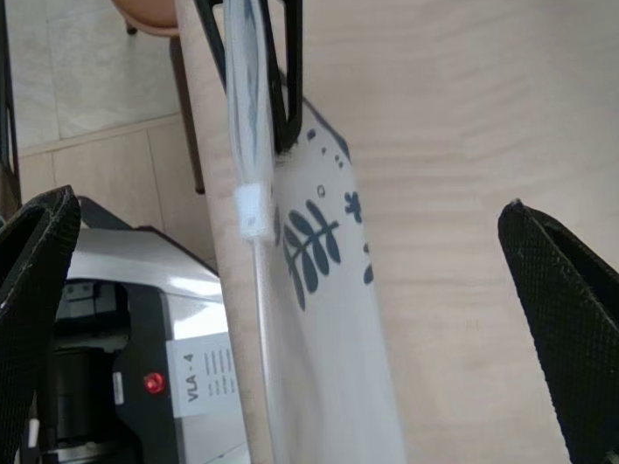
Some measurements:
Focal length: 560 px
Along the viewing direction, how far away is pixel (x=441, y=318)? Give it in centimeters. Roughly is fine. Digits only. 27
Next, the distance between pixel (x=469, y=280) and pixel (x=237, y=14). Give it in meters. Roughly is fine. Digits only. 0.17
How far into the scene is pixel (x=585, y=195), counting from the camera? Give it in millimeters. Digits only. 288
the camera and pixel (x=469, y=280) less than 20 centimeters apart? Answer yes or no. no
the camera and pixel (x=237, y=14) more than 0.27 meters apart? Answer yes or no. no
